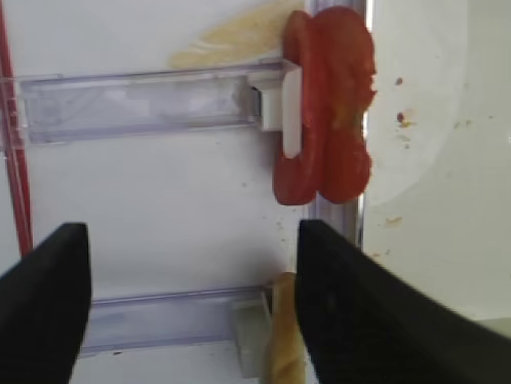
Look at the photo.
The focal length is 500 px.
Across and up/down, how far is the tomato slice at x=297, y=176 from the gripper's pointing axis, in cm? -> 5.1 to the right; 3.2 down
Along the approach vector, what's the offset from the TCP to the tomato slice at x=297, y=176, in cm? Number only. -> 11.2
